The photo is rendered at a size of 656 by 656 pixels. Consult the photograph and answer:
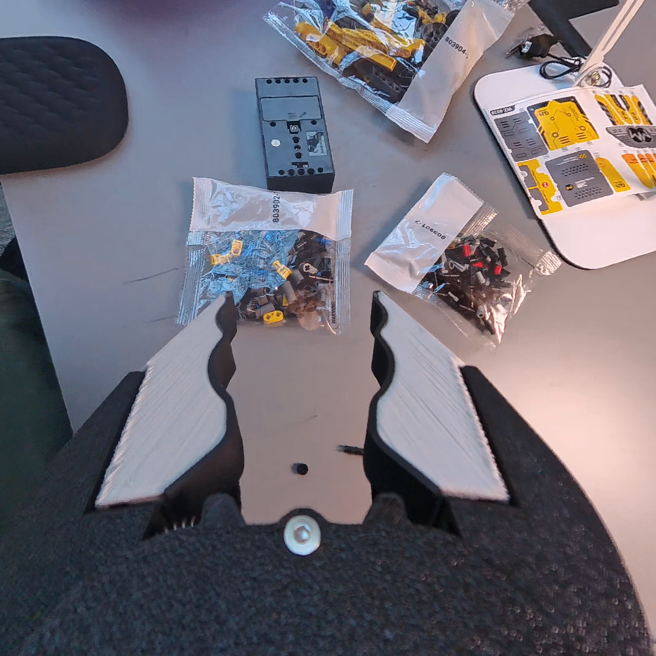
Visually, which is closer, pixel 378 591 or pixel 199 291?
pixel 378 591

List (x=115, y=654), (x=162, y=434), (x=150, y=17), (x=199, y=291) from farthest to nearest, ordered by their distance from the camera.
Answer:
(x=150, y=17) → (x=199, y=291) → (x=162, y=434) → (x=115, y=654)

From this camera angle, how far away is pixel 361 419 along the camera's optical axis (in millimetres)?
244

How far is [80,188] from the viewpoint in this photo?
0.843 ft

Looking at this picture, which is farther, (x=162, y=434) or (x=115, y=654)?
(x=162, y=434)

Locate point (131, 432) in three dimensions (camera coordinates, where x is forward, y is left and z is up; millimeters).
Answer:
(70, 44, -24)

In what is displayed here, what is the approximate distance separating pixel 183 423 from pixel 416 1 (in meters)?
0.42

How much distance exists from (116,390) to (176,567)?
51 mm

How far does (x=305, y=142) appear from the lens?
272 mm

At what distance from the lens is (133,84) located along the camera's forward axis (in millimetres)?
290

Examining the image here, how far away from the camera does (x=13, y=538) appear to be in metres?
0.05

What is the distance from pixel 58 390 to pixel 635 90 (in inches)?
24.48

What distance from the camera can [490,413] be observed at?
0.08 meters

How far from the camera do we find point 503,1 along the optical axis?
0.35 metres

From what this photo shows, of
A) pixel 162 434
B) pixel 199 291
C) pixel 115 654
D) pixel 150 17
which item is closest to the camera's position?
pixel 115 654

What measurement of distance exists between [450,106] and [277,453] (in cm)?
36.5

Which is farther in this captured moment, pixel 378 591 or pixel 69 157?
pixel 69 157

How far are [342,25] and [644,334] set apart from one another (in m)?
0.39

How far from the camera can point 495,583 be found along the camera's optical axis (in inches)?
1.91

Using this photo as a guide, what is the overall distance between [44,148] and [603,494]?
0.51 m

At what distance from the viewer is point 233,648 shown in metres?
0.04

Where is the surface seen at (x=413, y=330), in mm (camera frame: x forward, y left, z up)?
(111, -28, -1)

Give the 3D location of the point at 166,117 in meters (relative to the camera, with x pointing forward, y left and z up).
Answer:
(0.286, 0.149, 0.193)
